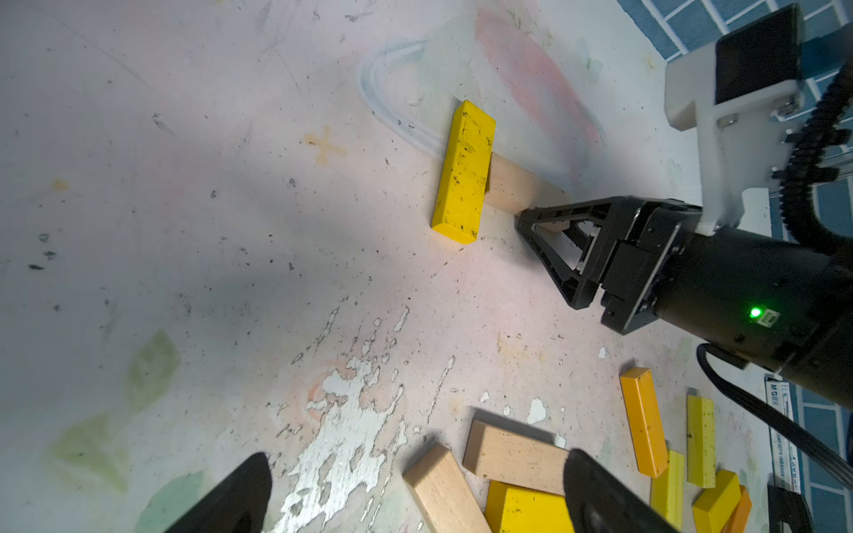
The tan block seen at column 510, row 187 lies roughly 19 cm from the fingertips.
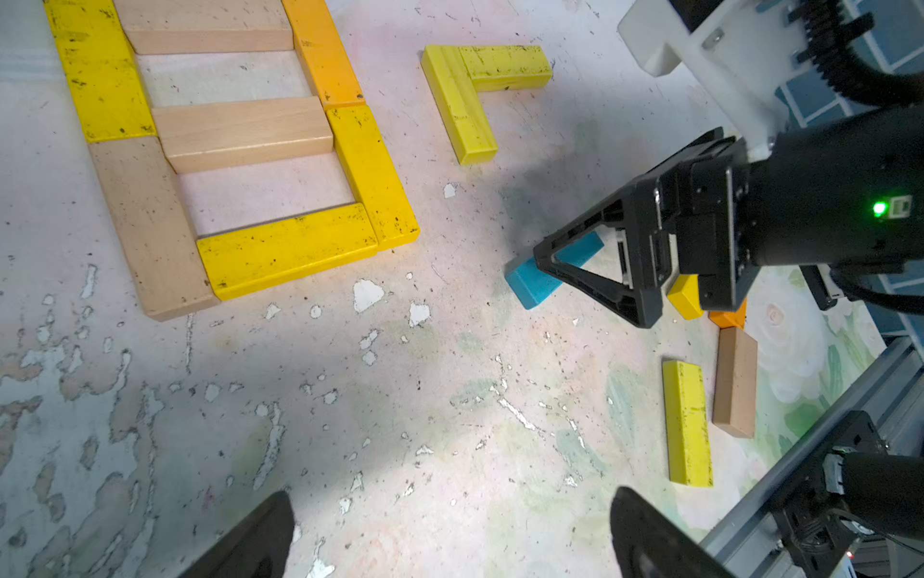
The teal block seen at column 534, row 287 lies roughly 15 cm from the fingertips.
